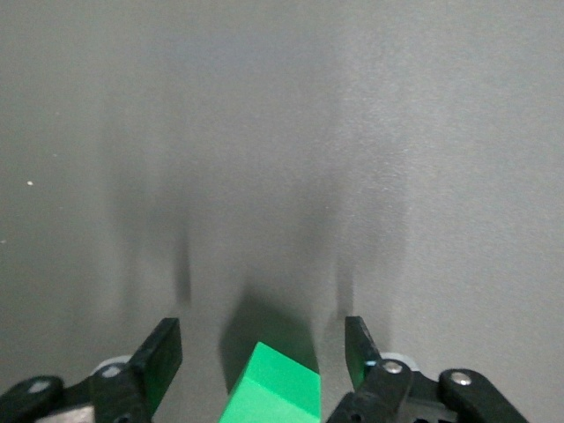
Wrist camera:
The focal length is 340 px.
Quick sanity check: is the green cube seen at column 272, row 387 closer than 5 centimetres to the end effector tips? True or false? True.
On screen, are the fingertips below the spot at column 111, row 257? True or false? True.
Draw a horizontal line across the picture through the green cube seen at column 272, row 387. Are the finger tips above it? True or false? True.
